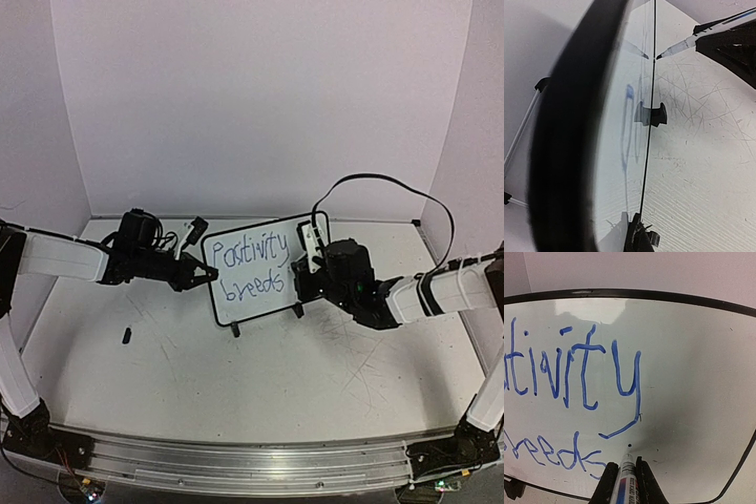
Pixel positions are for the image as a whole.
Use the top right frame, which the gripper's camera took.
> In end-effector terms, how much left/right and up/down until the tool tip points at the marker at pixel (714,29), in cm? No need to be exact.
Right by 8 centimetres; up by 8 centimetres
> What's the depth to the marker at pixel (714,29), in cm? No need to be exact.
~18 centimetres
